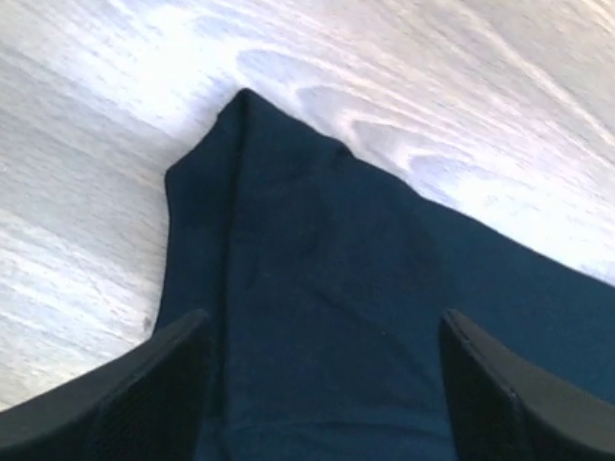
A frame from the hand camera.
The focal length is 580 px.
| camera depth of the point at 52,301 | 22.0cm |
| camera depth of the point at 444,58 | 22.5cm |
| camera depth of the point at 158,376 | 11.0cm |
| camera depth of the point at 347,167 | 22.5cm |
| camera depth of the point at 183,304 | 22.6cm |
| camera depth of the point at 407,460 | 25.2cm |
